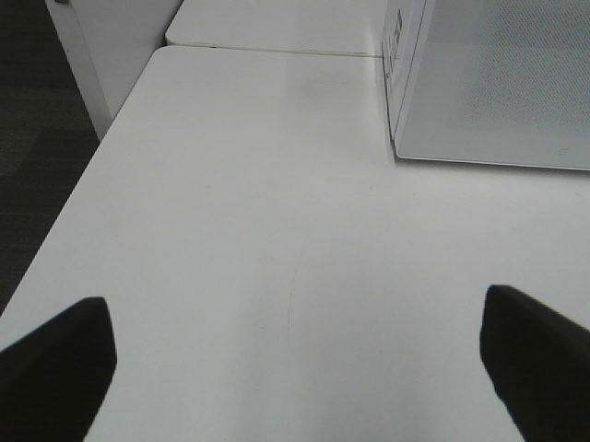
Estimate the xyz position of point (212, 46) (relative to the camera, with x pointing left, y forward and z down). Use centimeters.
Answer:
(12.6, 71.1, -24.1)

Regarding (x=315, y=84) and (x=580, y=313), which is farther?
(x=315, y=84)

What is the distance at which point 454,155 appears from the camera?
0.512 meters

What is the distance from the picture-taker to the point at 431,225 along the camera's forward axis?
47.2 centimetres

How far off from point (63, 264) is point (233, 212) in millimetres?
167

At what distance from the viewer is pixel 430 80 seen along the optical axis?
1.447ft

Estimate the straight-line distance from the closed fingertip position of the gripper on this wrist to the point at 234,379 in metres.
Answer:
0.264

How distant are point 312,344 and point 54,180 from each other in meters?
1.527

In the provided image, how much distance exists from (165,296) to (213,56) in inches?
16.34

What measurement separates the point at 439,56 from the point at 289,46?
1.126ft

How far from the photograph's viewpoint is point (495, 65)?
0.426 metres

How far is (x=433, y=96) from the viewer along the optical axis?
45.3 cm

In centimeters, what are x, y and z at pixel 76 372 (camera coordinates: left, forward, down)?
(4.8, 10.2, 3.8)

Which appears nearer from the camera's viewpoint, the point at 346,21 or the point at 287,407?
the point at 287,407

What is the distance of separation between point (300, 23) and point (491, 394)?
62.3cm

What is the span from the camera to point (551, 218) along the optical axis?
480 millimetres

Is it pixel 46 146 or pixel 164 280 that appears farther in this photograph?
pixel 46 146

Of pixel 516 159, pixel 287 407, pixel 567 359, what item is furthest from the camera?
pixel 516 159

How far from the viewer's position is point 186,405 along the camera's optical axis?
343mm

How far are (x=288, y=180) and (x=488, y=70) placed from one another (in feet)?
0.749

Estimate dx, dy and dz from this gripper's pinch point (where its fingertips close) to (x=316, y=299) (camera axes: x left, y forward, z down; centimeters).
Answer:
(-2.1, 28.7, 5.7)

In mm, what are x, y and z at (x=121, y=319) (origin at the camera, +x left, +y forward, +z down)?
(147, 390, 102)

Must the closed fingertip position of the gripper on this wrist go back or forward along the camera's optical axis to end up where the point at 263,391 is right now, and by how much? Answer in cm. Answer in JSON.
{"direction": "forward", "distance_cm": 23.0}

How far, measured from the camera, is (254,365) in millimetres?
365

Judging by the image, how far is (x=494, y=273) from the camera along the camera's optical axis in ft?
1.417

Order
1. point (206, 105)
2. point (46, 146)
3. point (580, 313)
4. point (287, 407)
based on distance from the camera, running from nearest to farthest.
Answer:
point (287, 407) < point (580, 313) < point (206, 105) < point (46, 146)

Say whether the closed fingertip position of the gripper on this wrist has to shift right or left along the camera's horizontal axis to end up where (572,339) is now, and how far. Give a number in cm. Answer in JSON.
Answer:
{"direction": "right", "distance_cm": 5.5}
